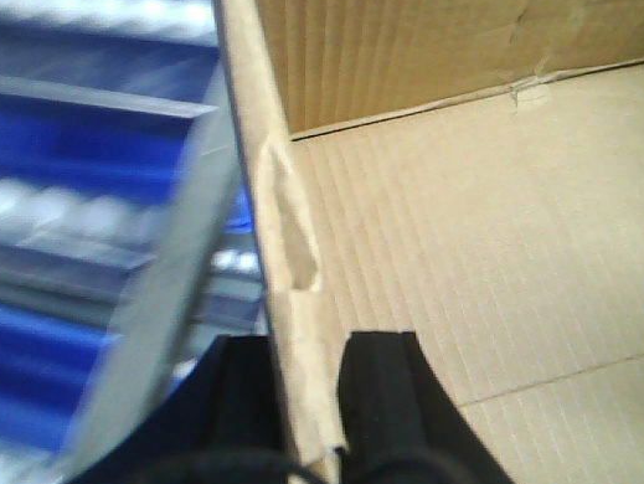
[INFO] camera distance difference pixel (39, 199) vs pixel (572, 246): 8 cm.
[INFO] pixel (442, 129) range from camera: 33 cm.
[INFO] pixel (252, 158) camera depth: 10 cm.
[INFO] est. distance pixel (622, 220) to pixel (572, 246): 3 cm.
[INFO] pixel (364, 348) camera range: 10 cm.
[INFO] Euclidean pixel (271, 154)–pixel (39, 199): 35 cm.
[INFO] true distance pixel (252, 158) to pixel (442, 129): 25 cm.
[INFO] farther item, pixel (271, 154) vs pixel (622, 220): Pixel (622, 220).
